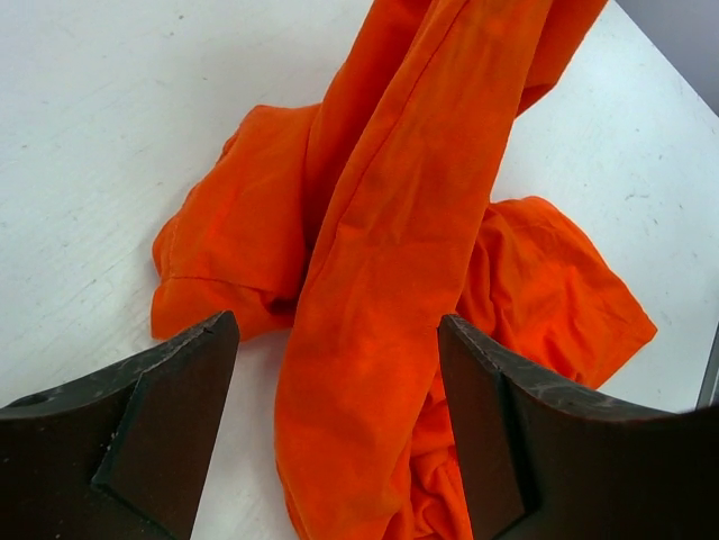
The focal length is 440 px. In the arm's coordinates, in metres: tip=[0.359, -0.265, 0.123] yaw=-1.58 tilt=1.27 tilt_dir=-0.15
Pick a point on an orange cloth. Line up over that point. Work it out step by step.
Orange cloth: pixel (343, 224)
Spot straight below the gripper: (299, 346)
Error right in the image ≈ 0.003 m
Error up in the image ≈ 0.039 m
Image right, in the arm's axes = (cos(yaw), sin(yaw)) = (cos(-1.58), sin(-1.58)) = (-0.009, -1.000)
Image up, in the arm's axes = (-sin(yaw), cos(yaw)) = (1.000, -0.009)
Move = error right * image right + error up * image up = 0.003 * (-0.009, -1.000) + 0.039 * (1.000, -0.009) = (0.039, -0.003) m
Target = tip + move = (0.359, -0.265) + (0.039, -0.003) = (0.398, -0.268) m
Length of the move = sqrt(0.039^2 + (-0.003)^2) = 0.039 m
Already lined up (within 0.02 m)? 0.039 >= 0.02, so no
